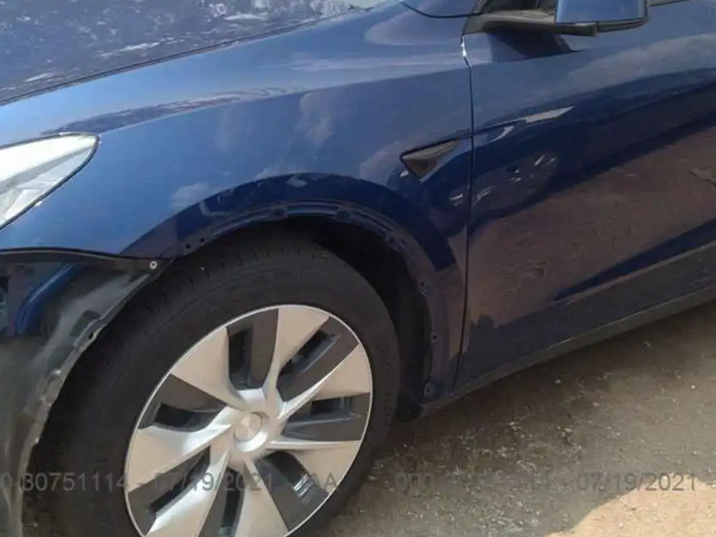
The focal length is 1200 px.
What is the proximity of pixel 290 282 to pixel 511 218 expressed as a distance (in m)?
0.57

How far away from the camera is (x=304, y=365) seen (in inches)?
95.3

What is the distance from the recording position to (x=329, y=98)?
2.31 m

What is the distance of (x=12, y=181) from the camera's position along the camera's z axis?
6.71 ft

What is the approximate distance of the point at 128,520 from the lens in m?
2.30

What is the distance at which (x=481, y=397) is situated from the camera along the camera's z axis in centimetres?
329

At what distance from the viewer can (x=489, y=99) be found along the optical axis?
250 cm

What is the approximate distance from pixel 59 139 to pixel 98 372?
1.36 feet

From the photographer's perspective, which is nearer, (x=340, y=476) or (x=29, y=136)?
(x=29, y=136)

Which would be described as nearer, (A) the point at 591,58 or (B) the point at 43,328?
(B) the point at 43,328

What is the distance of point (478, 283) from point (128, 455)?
0.84 metres

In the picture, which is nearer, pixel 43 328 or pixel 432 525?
pixel 43 328

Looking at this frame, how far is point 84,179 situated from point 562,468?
5.03 ft

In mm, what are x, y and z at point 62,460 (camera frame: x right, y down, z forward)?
(-530, 342, 2193)

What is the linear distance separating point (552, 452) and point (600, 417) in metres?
0.23

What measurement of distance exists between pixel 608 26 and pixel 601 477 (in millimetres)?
1159

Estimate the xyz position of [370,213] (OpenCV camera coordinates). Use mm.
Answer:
(26, -109, 2356)

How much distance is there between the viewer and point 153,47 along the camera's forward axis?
232 centimetres

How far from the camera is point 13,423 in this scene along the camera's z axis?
82.6 inches

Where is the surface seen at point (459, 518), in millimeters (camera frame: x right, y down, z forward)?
(236, 576, 2832)

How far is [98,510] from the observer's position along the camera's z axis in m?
2.25
